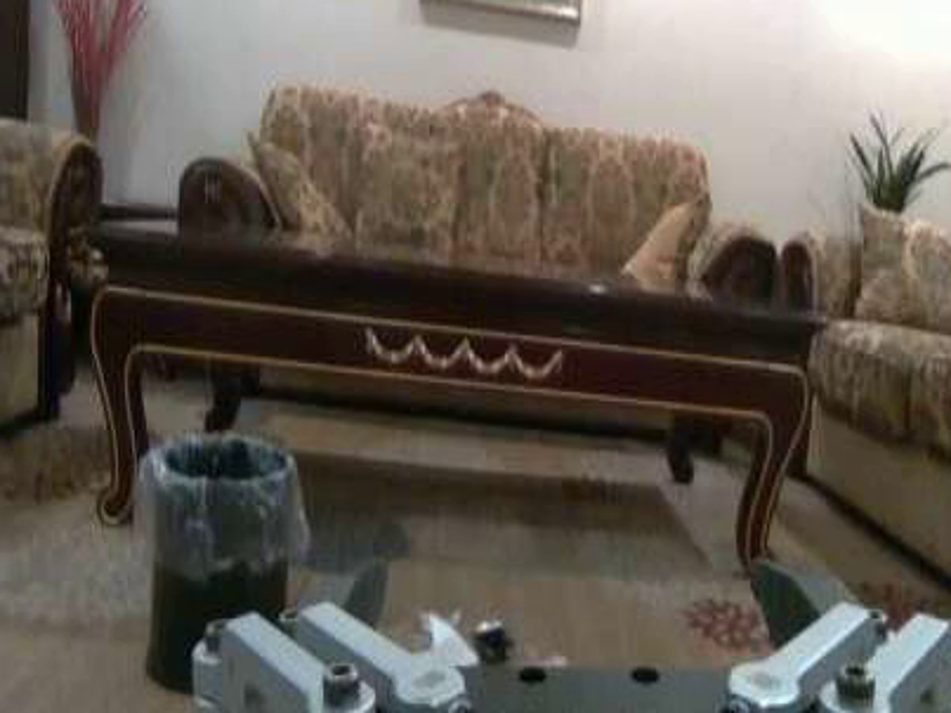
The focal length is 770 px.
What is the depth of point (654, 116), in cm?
374.2
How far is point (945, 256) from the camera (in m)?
2.494
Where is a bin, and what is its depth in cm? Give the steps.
Pixel: (220, 541)
Opposite edges: (151, 563), (300, 559)
Apparent size = sqrt((300 - 151)^2 + (563 - 559)^2) = 149 px
Actual size: about 22.1 cm
Distance from the camera = focal length * actual size / apparent size = 770 * 22.1 / 149 = 114.2 cm
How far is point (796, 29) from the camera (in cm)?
376.2
